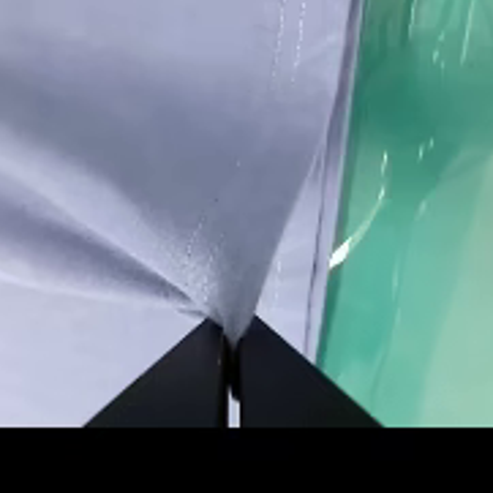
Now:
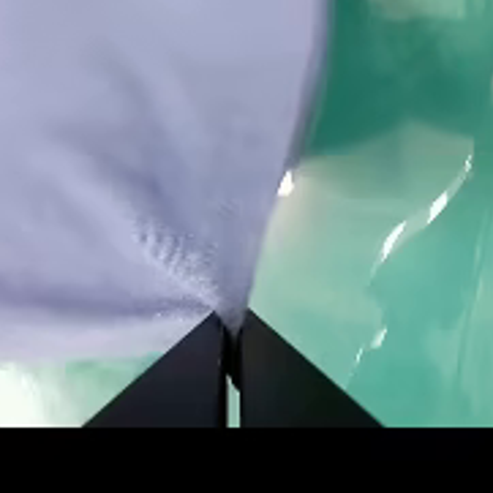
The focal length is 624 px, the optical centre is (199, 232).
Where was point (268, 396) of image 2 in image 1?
on the gripper
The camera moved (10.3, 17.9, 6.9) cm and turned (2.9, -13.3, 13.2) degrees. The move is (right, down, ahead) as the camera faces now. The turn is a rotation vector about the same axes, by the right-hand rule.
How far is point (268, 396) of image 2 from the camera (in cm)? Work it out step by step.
Same point in image 1: it moves with the camera, so can't triangulate
Depth by eye: about 11.9 cm
